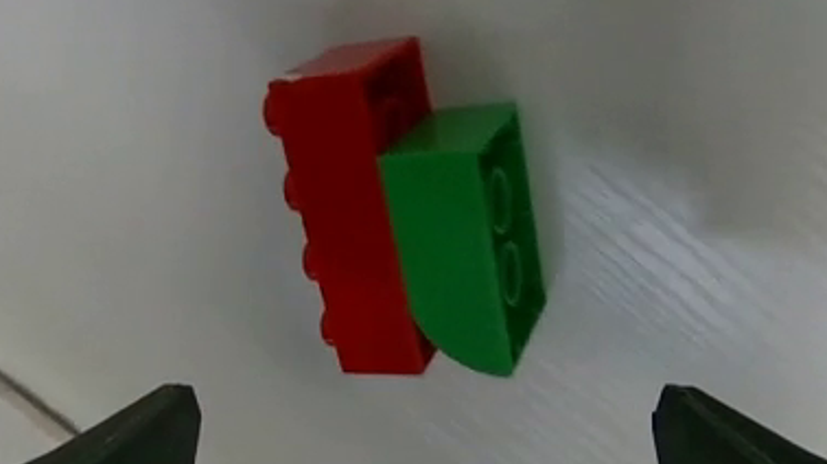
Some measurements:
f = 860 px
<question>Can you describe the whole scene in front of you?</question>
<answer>A red toy brick and a green one with a rounded end are joined together on a pale, whitish surface. Two black gripper fingertips reach in at the lower left and lower right, with the bricks above and between them. A thin dark line crosses the lower left corner, and light reflects off the surface to the right of the bricks.</answer>
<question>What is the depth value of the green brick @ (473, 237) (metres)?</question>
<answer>Somewhere near 0.159 m.</answer>
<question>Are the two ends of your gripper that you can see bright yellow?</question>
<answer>No, the two gripper ends I can see are black.</answer>
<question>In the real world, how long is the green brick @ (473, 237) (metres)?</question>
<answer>0.053 m, roughly.</answer>
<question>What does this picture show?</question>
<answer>It shows a red toy brick and a green toy brick with one curved end, fitted together on a pale surface.</answer>
